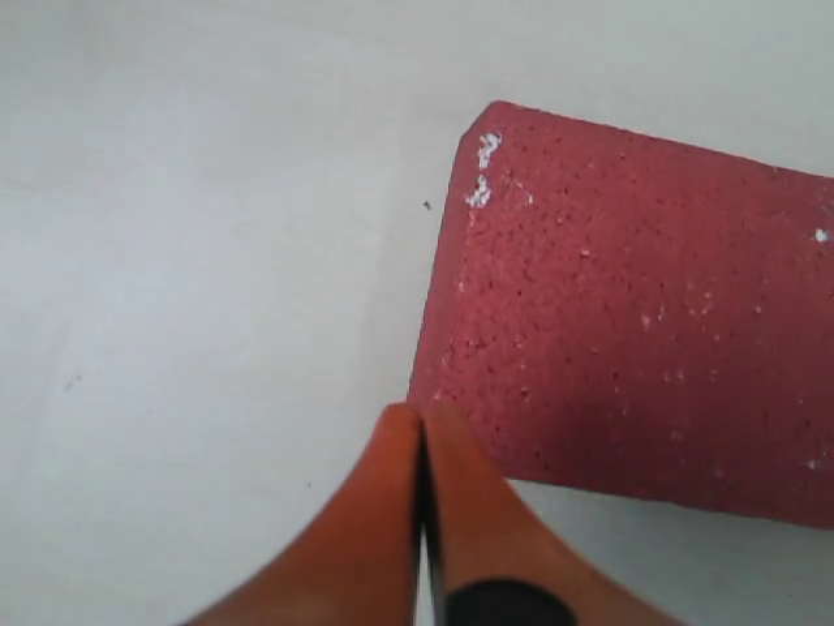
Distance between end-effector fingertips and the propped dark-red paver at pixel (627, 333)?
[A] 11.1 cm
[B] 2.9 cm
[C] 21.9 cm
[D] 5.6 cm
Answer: A
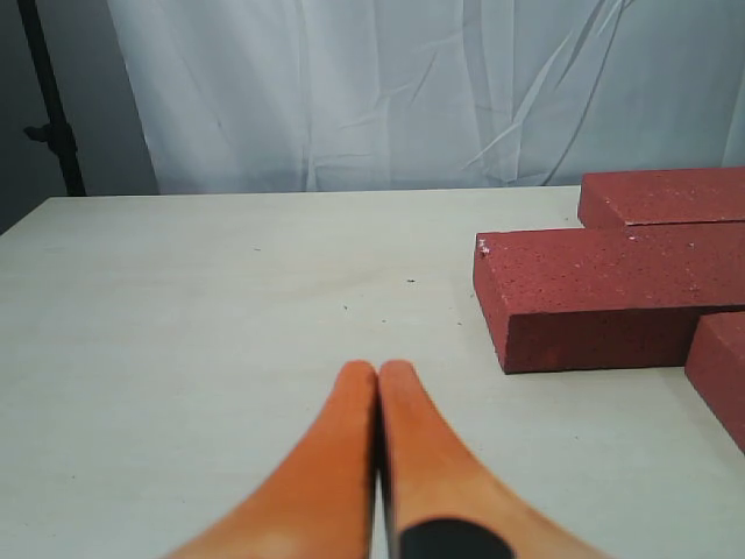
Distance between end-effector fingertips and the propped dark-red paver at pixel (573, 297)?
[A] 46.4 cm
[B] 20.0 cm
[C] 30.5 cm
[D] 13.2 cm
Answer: C
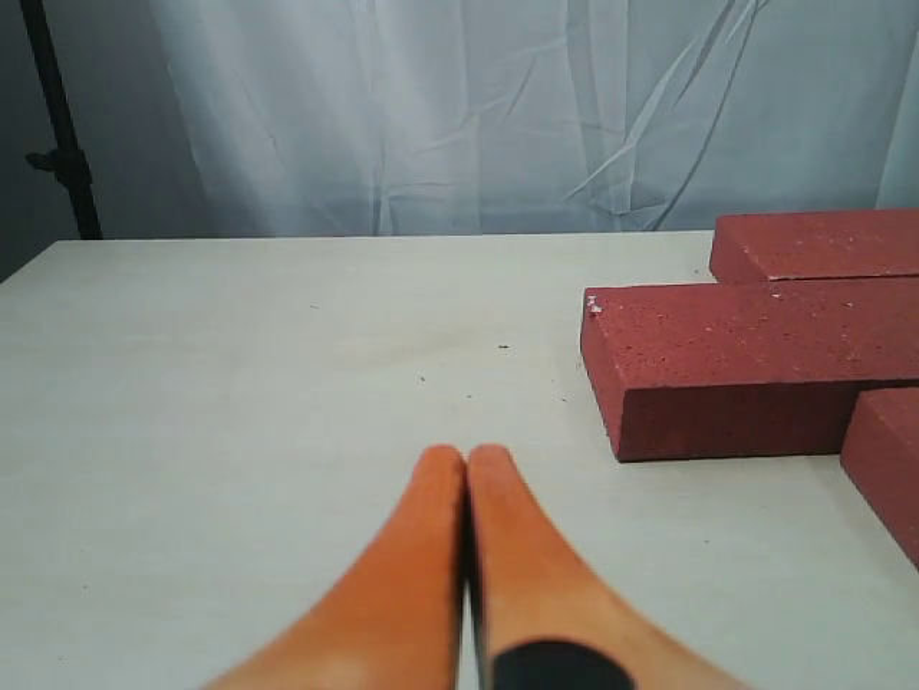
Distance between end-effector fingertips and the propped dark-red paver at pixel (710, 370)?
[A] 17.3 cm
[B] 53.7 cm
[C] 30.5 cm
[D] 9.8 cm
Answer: C
